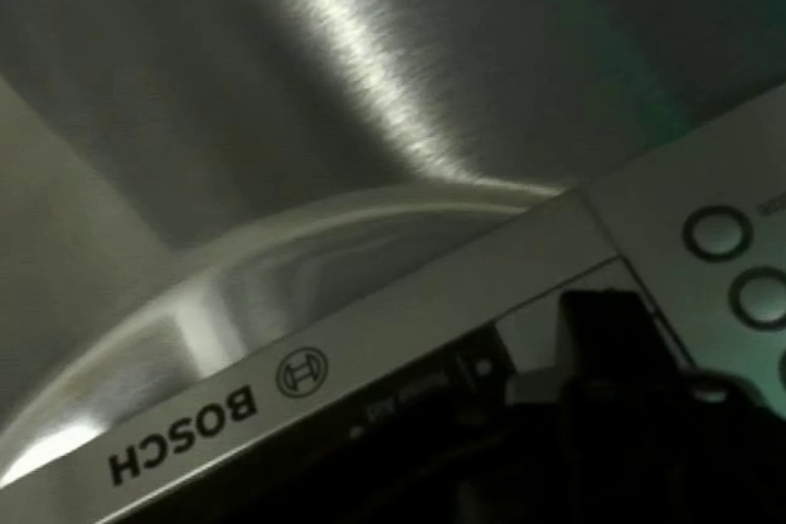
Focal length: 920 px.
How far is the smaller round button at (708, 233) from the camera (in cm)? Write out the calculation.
Physical size ≈ 1.3 cm
Endpoints: (683, 233), (751, 233)
Size in pixels = 751 - 683 = 68 px
Depth = focal length · physical size / size in pixels = 920 · 1.3 / 68 = 17.6 cm
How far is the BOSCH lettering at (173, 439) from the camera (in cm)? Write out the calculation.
Physical size ≈ 3.4 cm
Endpoints: (110, 472), (253, 399)
Size in pixels = √((253 - 110)² + (472 - 399)²) = 161 px
Depth = focal length · physical size / size in pixels = 920 · 3.4 / 161 = 19.4 cm
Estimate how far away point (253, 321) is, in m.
0.22
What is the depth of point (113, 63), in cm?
30.7
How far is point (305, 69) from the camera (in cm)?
27.4
